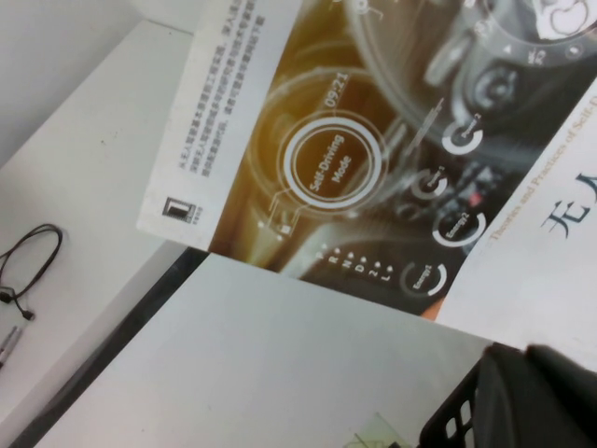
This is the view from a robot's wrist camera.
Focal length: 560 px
Query: Along the viewing direction, how far away is the surface at (178,250) in centimetres? Roughly is fine. Use a full sentence.
Result: From the viewpoint of this photo, the surface at (178,250) is 70 centimetres away.
Query: How far into the scene is the surface at (199,362), counting from the camera in centimetres? Roughly is fine. Use a full sentence.
Result: From where the picture was taken, the surface at (199,362) is about 55 centimetres away.
Query: Of the two, the surface at (132,398) and the surface at (85,238), which one is farther back? Use a full sentence.
Result: Comparing how far the surface at (132,398) and the surface at (85,238) are from the camera, the farther is the surface at (85,238).
